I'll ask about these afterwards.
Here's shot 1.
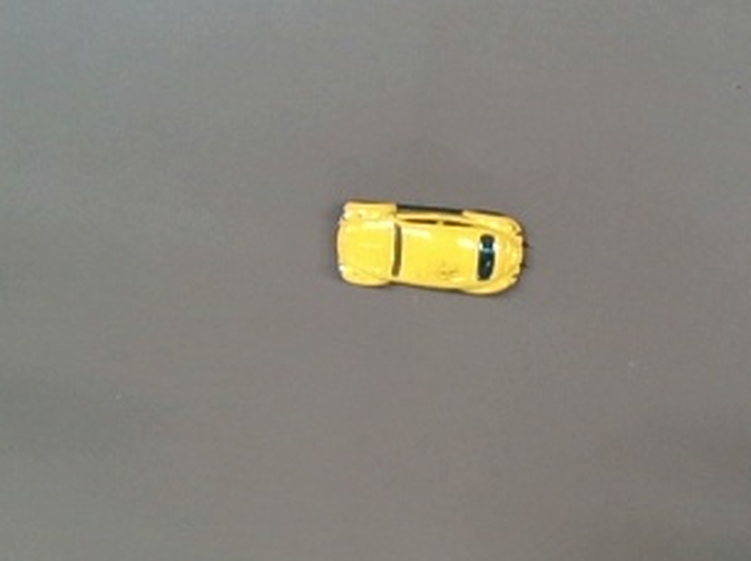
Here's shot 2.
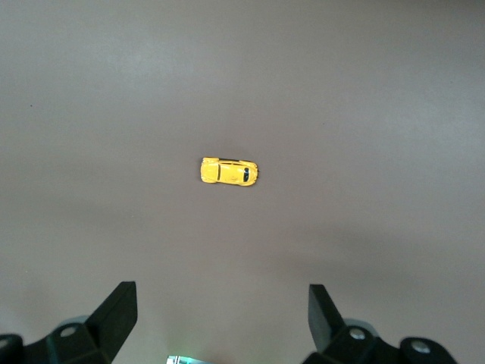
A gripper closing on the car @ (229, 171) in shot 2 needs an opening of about 45 millimeters.
